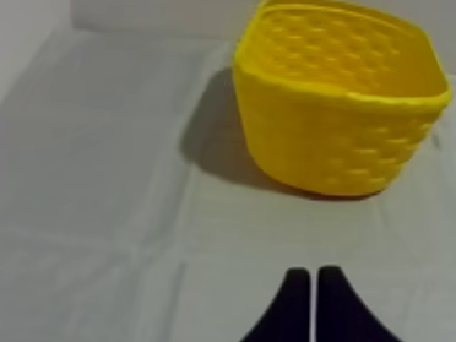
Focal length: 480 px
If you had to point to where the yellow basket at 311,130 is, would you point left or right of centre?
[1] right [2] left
1
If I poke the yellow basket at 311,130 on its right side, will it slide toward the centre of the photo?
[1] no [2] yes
2
